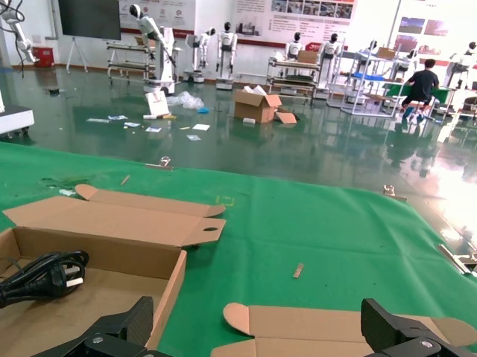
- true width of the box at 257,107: 0.34 m
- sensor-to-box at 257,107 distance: 3.99 m
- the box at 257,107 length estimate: 0.56 m
